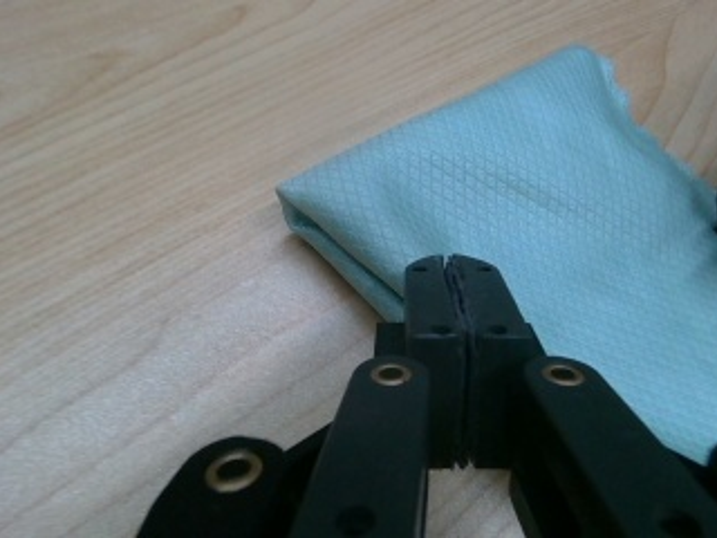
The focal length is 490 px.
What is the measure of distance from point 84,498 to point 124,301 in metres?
0.04

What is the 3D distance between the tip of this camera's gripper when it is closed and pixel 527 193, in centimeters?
3.7

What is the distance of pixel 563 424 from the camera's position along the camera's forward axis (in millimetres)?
59

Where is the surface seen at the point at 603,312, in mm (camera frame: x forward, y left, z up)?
(113, -59, -11)

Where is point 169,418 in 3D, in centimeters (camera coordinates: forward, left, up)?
(11.2, 4.2, -3.3)

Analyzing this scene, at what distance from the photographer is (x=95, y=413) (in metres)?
0.11

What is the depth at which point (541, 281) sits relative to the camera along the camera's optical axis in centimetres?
11.3

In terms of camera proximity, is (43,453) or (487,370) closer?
(487,370)

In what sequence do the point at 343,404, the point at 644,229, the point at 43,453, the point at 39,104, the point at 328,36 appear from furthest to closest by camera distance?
1. the point at 328,36
2. the point at 39,104
3. the point at 644,229
4. the point at 43,453
5. the point at 343,404

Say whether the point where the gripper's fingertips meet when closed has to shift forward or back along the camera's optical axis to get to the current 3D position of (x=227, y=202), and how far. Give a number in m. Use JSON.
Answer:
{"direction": "forward", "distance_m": 0.028}

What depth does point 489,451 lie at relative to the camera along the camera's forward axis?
76 millimetres

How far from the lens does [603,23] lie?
0.20 m

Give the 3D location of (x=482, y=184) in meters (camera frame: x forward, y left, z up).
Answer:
(0.117, -0.031, 0.021)

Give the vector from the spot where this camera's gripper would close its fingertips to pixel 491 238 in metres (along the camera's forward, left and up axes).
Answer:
(0.002, -0.013, 0.015)

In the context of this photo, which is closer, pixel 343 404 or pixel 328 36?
pixel 343 404

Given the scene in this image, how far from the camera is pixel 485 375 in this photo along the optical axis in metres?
0.08

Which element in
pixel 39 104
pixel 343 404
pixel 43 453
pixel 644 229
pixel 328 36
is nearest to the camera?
pixel 343 404

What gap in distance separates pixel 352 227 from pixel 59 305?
75mm

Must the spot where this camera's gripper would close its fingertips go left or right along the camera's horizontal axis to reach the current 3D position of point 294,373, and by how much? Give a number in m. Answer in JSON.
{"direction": "left", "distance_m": 0.034}

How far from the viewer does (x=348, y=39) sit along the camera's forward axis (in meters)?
0.18

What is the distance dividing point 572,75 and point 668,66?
0.07 metres

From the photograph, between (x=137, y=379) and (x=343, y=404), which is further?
(x=137, y=379)

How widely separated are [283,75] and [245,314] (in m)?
0.09

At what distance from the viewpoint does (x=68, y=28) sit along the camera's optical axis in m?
0.17

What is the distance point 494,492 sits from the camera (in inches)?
4.29

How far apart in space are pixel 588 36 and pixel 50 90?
0.20 metres

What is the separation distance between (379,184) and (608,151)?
0.08 m
